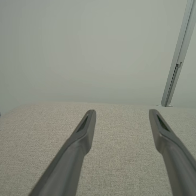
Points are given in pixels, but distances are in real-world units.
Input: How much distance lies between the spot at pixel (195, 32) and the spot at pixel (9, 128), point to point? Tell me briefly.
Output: Just about 833 mm.
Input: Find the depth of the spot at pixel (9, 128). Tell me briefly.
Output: Somewhere near 362 mm.
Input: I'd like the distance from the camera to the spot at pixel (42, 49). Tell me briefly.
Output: Looks like 691 mm.
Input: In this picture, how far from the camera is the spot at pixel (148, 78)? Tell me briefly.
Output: Roughly 700 mm.
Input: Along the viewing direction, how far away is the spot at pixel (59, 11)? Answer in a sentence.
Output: The camera is 612 mm from the spot at pixel (59, 11).
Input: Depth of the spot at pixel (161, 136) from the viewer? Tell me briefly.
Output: Estimated at 73 mm.
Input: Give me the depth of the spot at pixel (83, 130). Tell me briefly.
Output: Depth: 88 mm.
